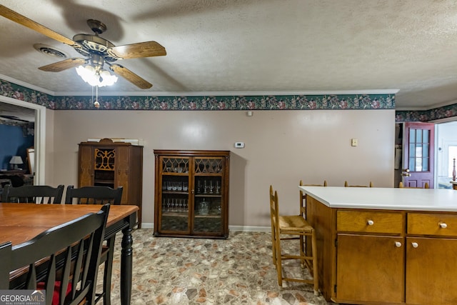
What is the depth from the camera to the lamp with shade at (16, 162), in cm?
433.6
